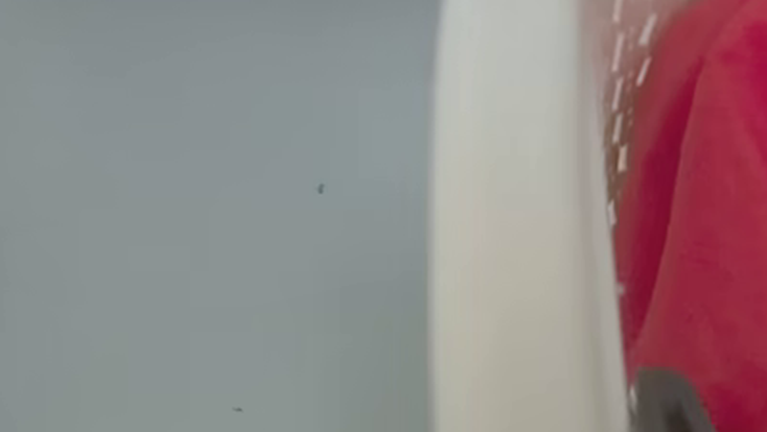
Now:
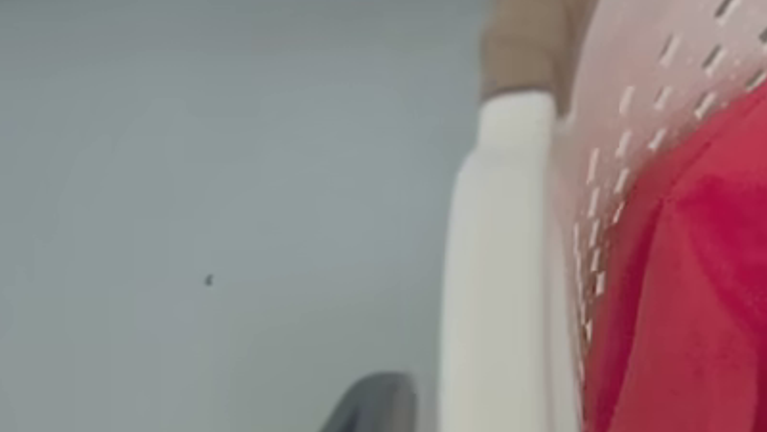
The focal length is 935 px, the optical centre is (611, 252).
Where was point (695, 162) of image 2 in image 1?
[739, 5]
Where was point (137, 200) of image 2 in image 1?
[92, 85]
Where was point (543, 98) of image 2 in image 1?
out of view
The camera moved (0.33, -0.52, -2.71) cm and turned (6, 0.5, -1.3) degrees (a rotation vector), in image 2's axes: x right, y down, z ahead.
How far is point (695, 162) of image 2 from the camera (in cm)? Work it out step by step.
In image 1: (739, 5)
Lens distortion: small
Without the rotation = (739, 5) rotated by (-6, -0.5, 1.3) degrees = (732, 110)
Shift in y = 110 - 162 = -52 px
Pixels from centre = 110 - 252 = -142 px
Depth = (focal length * move down - pixels from centre * move ahead) / shift = (935 * (-0.52) - (-142) * (-2.71)) / (-52) = (-486.2 - 384.82) / (-52) = -871.02 / (-52) = 16.8 cm
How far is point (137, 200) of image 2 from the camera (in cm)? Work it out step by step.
In image 1: (92, 85)
Lens distortion: small
Without the rotation = (92, 85) rotated by (-6, -0.5, 1.3) degrees = (91, 172)
Shift in x = 91 - 137 = -46 px
Pixels from centre = 91 - 611 = -520 px
Depth = (focal length * move right - pixels from centre * move ahead) / shift = (935 * 0.33 - (-520) * (-2.71)) / (-46) = (308.55 - 1409.2) / (-46) = -1100.65 / (-46) = 23.9 cm
